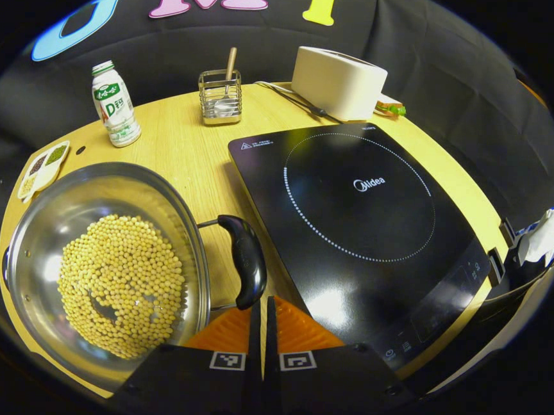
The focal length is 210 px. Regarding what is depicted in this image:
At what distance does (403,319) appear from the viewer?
12.7 cm

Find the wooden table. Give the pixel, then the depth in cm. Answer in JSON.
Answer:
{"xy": [183, 150], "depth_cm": 29.4}

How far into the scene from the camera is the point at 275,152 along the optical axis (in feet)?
0.74

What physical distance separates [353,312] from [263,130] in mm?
330

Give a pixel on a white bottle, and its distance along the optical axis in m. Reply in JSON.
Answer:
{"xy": [115, 104], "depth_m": 0.213}

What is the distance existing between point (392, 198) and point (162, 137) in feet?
1.24

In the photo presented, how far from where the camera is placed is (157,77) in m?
0.41

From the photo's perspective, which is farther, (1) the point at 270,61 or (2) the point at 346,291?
(1) the point at 270,61

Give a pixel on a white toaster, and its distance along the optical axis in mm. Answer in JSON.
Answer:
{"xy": [338, 82], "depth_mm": 308}

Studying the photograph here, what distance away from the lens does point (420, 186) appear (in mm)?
220

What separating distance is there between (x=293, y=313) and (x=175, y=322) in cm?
12.1

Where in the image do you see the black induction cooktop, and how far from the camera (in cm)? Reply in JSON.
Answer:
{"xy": [363, 227], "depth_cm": 18.0}

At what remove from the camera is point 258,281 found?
0.11 m

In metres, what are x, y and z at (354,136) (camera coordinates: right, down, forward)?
(0.114, -0.115, 0.265)

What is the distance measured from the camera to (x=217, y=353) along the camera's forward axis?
61 mm

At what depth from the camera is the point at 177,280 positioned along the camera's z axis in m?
0.17

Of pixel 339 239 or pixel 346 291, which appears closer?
pixel 346 291

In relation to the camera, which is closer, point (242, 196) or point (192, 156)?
point (242, 196)

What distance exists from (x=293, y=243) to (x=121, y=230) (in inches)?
7.62

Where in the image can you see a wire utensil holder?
[221, 96]

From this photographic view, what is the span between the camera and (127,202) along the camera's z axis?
19.1 cm

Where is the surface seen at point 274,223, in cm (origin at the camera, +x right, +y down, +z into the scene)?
(-0.2, 1.6, 17.4)

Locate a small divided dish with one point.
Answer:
(43, 168)
